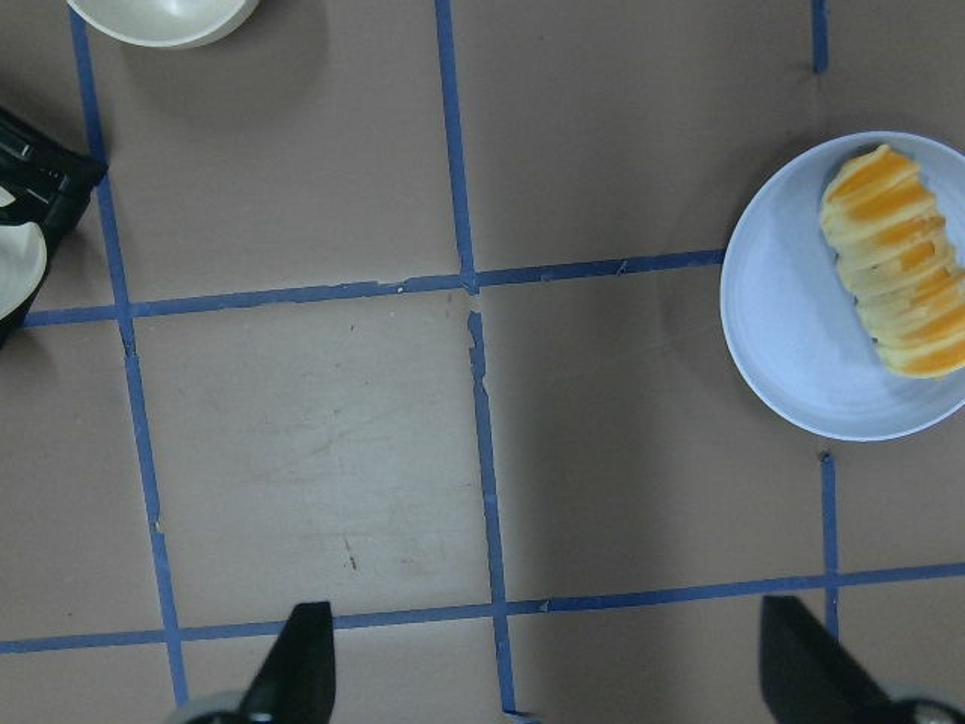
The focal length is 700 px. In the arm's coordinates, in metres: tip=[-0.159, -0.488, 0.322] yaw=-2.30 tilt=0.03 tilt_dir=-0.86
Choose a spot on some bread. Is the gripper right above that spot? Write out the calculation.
Bread: pixel (899, 261)
Going straight down, the gripper lands at: (506, 406)
Error right in the picture ~ 0.242 m
Error up in the picture ~ 0.091 m
Picture right, in the arm's axes = (cos(yaw), sin(yaw)) = (cos(-2.30), sin(-2.30)) = (-0.666, -0.746)
Picture up, in the arm's axes = (-sin(yaw), cos(yaw)) = (0.746, -0.666)
Move = error right * picture right + error up * picture up = 0.242 * (-0.666, -0.746) + 0.091 * (0.746, -0.666) = (-0.093, -0.241) m
Target = tip + move = (-0.159, -0.488) + (-0.093, -0.241) = (-0.252, -0.729) m
Length of the move = sqrt((-0.093)**2 + (-0.241)**2) = 0.258 m
Lined up (within 0.02 m)? 0.258 >= 0.02, so no
